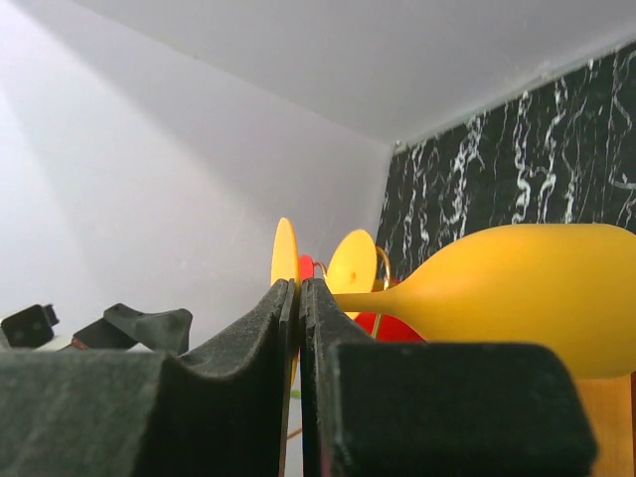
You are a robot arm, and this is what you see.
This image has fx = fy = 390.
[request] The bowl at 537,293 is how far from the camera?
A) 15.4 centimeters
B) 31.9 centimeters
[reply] A
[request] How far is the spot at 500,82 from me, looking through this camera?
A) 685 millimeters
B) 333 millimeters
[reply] A
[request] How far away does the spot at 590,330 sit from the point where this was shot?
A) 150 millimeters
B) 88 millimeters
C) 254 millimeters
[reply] A
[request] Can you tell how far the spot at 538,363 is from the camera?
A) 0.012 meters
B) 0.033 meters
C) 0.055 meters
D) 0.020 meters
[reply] B
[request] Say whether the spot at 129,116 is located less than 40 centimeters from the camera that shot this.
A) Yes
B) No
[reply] B
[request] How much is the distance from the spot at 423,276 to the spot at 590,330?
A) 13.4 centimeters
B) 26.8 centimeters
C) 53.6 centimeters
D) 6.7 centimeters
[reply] D
